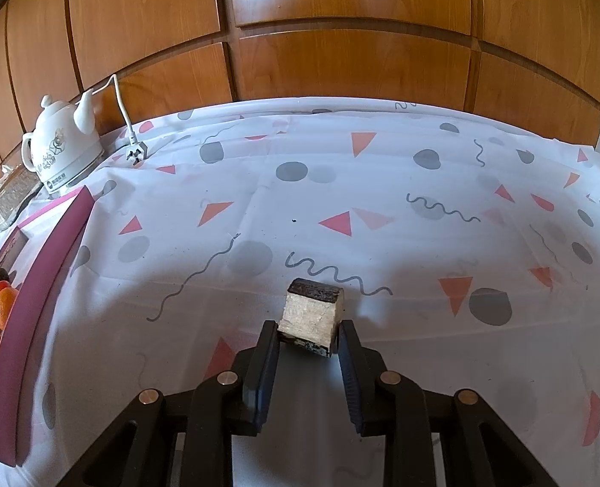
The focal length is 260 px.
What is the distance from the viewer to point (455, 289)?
13.7 cm

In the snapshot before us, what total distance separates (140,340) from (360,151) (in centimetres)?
25.0

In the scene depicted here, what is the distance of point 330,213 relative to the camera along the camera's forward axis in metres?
0.202

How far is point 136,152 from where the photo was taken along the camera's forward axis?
0.320 metres

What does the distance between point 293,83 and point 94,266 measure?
0.369 metres

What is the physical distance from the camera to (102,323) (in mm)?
132

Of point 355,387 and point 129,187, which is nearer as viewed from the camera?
point 355,387

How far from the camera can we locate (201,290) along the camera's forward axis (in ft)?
0.503

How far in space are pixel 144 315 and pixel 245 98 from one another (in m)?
0.383

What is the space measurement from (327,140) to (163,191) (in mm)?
179

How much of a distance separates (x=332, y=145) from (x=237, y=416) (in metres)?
0.254

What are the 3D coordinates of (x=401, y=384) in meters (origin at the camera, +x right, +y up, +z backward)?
(0.033, -0.045, -0.071)

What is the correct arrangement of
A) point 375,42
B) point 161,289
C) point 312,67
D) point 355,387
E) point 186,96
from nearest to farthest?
point 355,387
point 161,289
point 375,42
point 312,67
point 186,96

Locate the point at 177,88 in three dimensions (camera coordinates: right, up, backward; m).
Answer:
(-0.222, 0.282, -0.377)

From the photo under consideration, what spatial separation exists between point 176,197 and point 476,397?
0.879 ft

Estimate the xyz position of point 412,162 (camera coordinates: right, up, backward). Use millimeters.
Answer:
(115, 85, -244)

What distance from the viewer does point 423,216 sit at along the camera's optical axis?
0.193m

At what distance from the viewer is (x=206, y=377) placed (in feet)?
0.366

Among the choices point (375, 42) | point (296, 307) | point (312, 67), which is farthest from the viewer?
point (312, 67)

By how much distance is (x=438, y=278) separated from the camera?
5.73 inches

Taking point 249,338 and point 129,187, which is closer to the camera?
point 249,338

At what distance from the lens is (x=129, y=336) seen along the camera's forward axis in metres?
0.127

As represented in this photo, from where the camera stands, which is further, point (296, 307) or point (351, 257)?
point (351, 257)
